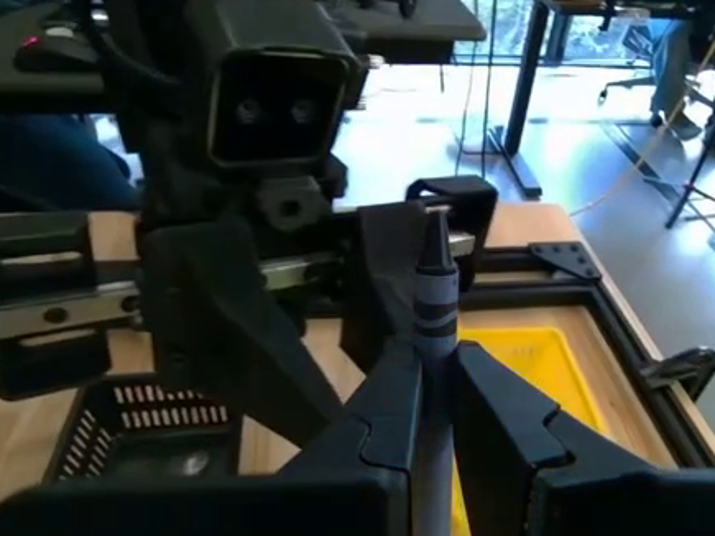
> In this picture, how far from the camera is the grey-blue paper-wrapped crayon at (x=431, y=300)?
Its depth is about 3.8 inches.
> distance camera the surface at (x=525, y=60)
It's roughly 88.9 inches from the lens.
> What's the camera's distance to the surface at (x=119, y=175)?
45.0 inches.
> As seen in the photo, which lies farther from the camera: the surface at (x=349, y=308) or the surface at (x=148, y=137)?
The surface at (x=148, y=137) lies farther out.
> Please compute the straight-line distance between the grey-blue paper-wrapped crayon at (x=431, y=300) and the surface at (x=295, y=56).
The distance is about 3.9 inches.
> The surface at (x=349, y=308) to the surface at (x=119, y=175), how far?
The distance is about 42.9 inches.
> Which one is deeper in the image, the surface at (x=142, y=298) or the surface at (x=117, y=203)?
The surface at (x=117, y=203) is more distant.
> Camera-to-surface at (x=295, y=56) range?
Its depth is about 6.3 inches.
